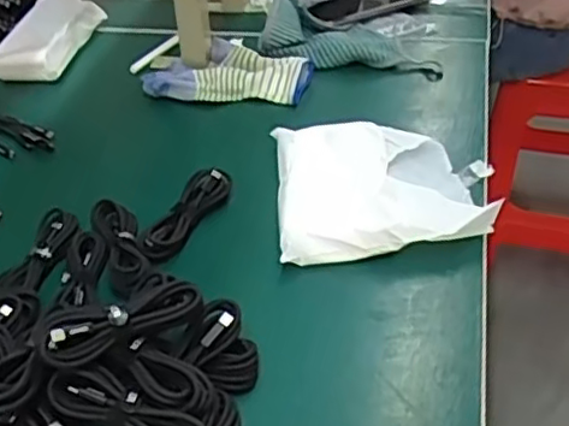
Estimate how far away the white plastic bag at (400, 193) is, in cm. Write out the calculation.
Opposite edges: (278, 217), (502, 200)
True size ≈ 19.6 cm
Size in the image = sqrt((502 - 278)^2 + (217 - 200)^2) = 225 px
Focal length ≈ 730 px
Depth = focal length * true size / size in the image = 730 * 19.6 / 225 = 63.6 cm
